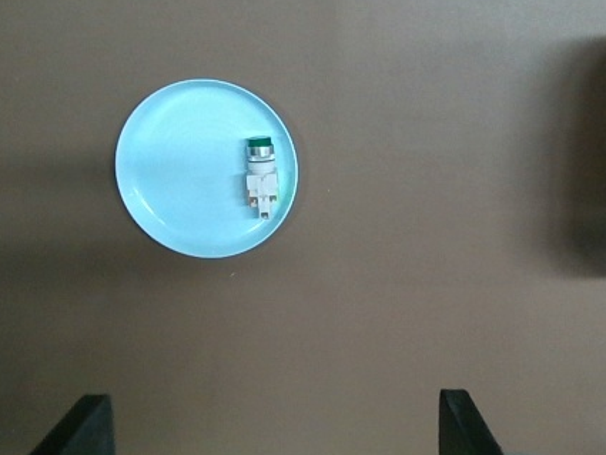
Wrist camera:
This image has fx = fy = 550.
The distance from the camera to the spot at column 347, row 274 comes out to 61 centimeters.
The distance from the camera to the spot at column 372, row 111 is 55 centimeters.
The distance from the spot at column 464, row 44 to the spot at column 347, row 274 is 27 centimeters.
In the real scene, the spot at column 372, row 111 and the spot at column 352, row 341 are separated by 26 centimeters, point to point.
The spot at column 352, row 341 lies at roughly 63 centimeters from the camera.
